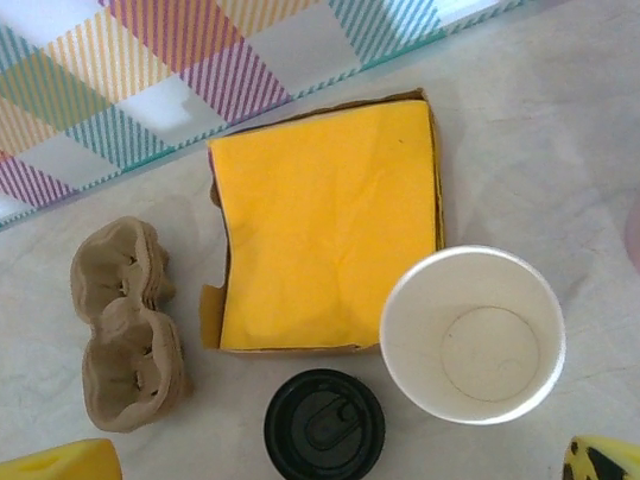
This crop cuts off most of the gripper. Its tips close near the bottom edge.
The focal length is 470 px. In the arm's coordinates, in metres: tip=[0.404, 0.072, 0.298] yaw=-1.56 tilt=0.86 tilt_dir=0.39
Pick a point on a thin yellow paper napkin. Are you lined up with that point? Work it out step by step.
Thin yellow paper napkin: pixel (329, 195)
Going straight down, the gripper lands at: (493, 447)
Offset right in the image ~ -0.110 m
Offset up in the image ~ 0.209 m
Image right, in the arm's axes = (cos(yaw), sin(yaw)) = (cos(-1.56), sin(-1.56)) = (0.011, -1.000)
Image up, in the arm's axes = (-sin(yaw), cos(yaw)) = (1.000, 0.011)
Move = offset right * image right + offset up * image up = -0.110 * (0.011, -1.000) + 0.209 * (1.000, 0.011) = (0.208, 0.112) m
Target = tip + move = (0.404, 0.072) + (0.208, 0.112) = (0.612, 0.184) m
Distance to move = sqrt(0.208**2 + 0.112**2) = 0.236 m
Lined up (within 0.02 m)? 0.236 >= 0.02, so no
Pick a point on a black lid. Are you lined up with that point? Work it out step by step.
Black lid: pixel (323, 421)
Going straight down, the gripper lands at: (493, 447)
Offset right in the image ~ -0.124 m
Offset up in the image ~ 0.021 m
Image right, in the arm's axes = (cos(yaw), sin(yaw)) = (cos(-1.56), sin(-1.56)) = (0.011, -1.000)
Image up, in the arm's axes = (-sin(yaw), cos(yaw)) = (1.000, 0.011)
Move = offset right * image right + offset up * image up = -0.124 * (0.011, -1.000) + 0.021 * (1.000, 0.011) = (0.020, 0.124) m
Target = tip + move = (0.404, 0.072) + (0.020, 0.124) = (0.424, 0.196) m
Distance to move = sqrt(0.020**2 + 0.124**2) = 0.126 m
Lined up (within 0.02 m)? 0.126 >= 0.02, so no
